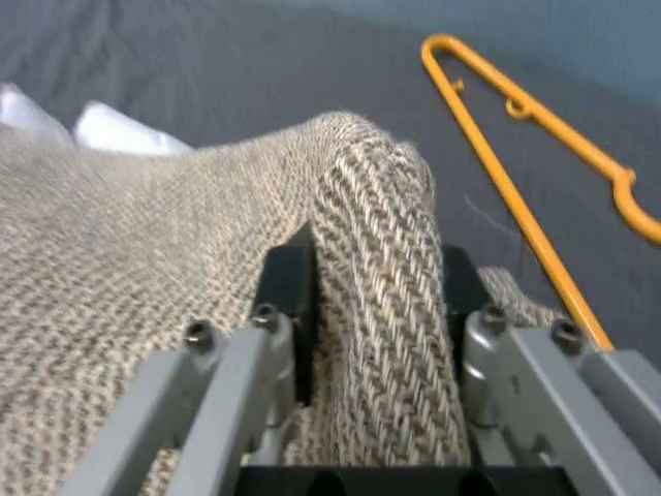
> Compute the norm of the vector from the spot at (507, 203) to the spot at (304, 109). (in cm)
About 18.9 centimeters.
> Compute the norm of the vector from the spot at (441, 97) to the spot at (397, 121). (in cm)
About 5.6 centimeters.
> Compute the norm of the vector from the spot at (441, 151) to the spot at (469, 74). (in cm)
About 10.3 centimeters.
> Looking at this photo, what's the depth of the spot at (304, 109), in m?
About 0.320 meters.
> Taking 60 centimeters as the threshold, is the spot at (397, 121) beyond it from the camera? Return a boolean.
False
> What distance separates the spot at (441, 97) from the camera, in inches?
About 13.1 inches.
